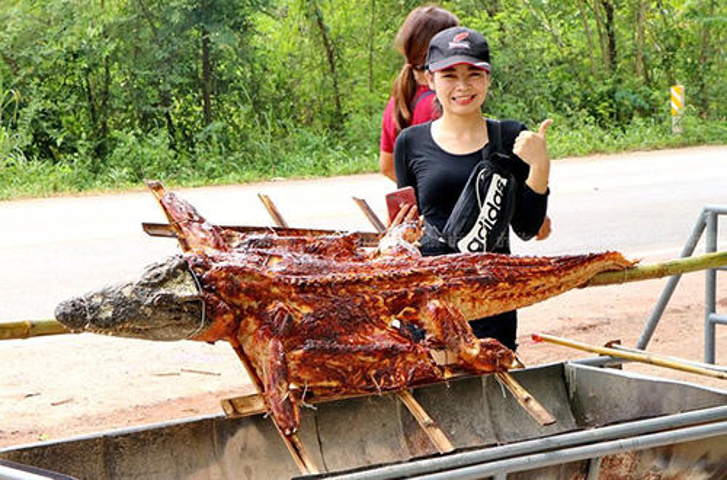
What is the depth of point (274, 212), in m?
4.414
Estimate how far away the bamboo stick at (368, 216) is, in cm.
445.3
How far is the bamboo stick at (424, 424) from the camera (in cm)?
362.7
